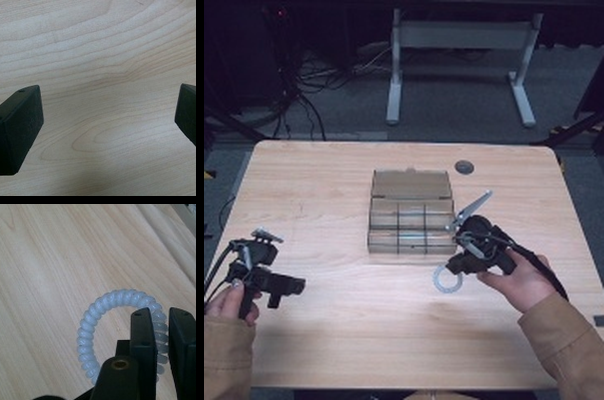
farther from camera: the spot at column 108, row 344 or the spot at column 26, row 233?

the spot at column 26, row 233

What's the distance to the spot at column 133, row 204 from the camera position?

20.7 cm

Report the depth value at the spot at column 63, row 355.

20.1 cm

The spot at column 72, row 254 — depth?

21.4 cm

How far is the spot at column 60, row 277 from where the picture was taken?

21.3 cm

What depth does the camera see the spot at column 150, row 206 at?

20.3 cm

